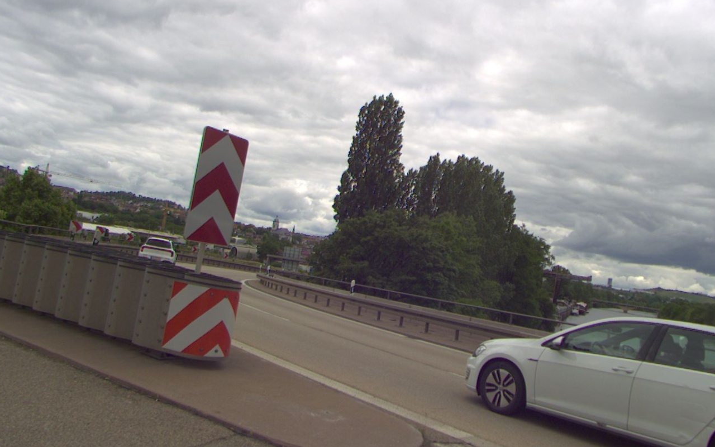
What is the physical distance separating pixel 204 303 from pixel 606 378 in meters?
4.26

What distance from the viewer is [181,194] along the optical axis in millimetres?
6086

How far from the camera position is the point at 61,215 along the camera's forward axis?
129ft

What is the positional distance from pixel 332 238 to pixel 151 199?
114ft

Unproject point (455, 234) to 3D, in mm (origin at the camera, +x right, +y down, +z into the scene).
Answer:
(9402, 1022, 52327)

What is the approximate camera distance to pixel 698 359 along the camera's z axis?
203 inches

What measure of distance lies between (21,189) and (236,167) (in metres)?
38.7

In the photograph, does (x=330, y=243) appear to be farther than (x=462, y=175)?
No

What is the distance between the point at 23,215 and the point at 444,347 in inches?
1285

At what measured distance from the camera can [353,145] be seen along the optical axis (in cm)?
4825

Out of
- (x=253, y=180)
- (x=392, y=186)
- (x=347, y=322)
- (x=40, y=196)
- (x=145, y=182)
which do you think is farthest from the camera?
(x=392, y=186)

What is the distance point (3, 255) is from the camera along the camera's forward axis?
25.7 ft

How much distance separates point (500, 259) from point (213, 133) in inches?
2841

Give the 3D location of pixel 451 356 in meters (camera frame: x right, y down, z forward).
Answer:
(2.23, 3.04, 12.91)

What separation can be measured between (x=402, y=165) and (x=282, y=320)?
36.3 metres

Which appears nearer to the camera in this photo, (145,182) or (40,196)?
(145,182)

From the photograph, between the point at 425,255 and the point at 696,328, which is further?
the point at 425,255

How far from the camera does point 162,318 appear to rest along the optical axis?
5.80m

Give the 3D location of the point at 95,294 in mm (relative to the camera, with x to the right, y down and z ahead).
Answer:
(-2977, 788, 6468)

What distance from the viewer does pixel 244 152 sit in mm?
6424

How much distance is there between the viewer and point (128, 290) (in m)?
5.94

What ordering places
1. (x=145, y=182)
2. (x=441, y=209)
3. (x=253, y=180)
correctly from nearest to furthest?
(x=145, y=182), (x=253, y=180), (x=441, y=209)

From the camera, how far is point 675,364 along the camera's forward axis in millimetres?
5392
